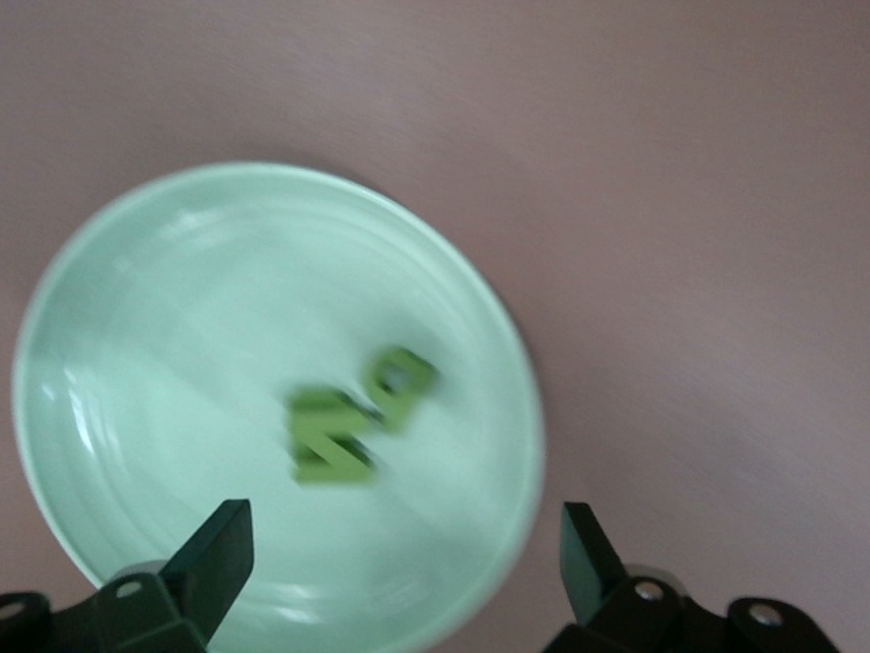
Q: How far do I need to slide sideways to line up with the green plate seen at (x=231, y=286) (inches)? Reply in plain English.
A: Laterally, the green plate seen at (x=231, y=286) lies away from the gripper tips by 2.8in to the left.
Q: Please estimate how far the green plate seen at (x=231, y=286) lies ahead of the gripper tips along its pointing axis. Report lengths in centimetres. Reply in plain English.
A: Looking down the gripper's axis, the fingertips are behind the green plate seen at (x=231, y=286) by 5.1cm.
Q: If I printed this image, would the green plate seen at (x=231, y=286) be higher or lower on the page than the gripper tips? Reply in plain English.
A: The green plate seen at (x=231, y=286) is higher in the image.
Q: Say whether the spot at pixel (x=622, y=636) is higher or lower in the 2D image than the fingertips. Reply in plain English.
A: The spot at pixel (x=622, y=636) is lower in the 2D image.
